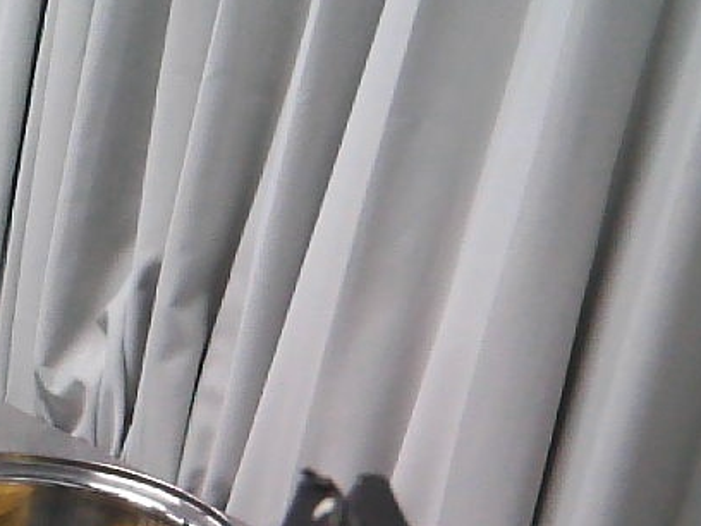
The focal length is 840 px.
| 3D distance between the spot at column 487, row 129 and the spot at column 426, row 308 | 18 centimeters. |
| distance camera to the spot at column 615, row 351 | 72 centimeters. |
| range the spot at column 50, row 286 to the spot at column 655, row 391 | 72 centimeters. |
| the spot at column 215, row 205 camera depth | 96 centimeters. |
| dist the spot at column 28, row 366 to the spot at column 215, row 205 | 35 centimeters. |
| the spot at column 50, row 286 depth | 105 centimeters. |
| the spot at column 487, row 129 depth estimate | 80 centimeters. |
